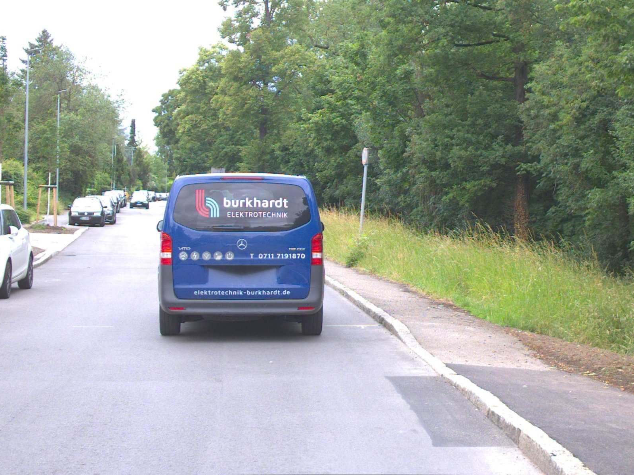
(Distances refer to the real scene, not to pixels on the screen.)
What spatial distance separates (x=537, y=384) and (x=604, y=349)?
4.03 metres

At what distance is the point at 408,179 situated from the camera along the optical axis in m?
58.0

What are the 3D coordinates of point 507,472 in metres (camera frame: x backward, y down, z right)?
(-7.88, 1.35, 1.11)

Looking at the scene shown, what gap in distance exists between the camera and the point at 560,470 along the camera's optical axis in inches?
294

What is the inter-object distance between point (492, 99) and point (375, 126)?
1251 centimetres

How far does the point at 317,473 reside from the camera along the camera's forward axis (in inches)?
303

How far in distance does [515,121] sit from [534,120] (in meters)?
5.18

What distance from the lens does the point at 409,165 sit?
189ft

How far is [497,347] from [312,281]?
87.2 inches

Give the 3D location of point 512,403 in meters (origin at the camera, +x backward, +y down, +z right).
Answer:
(-10.11, 1.23, 1.46)

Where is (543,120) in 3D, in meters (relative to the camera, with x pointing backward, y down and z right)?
(-41.23, -3.54, 6.89)

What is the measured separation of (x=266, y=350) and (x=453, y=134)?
34.4m

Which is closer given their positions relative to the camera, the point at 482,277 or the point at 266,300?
the point at 266,300

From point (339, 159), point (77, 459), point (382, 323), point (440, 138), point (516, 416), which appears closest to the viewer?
point (77, 459)

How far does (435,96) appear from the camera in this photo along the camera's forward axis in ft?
184

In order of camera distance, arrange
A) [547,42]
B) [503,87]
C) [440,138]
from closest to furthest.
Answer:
[547,42] < [440,138] < [503,87]

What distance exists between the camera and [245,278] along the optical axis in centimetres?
1435

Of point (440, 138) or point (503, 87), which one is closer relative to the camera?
point (440, 138)

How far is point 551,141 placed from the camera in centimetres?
3979

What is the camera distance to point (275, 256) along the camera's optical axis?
1438 cm

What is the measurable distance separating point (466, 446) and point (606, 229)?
34.4 meters

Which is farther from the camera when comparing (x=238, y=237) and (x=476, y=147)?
(x=476, y=147)

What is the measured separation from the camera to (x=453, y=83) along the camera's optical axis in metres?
49.0
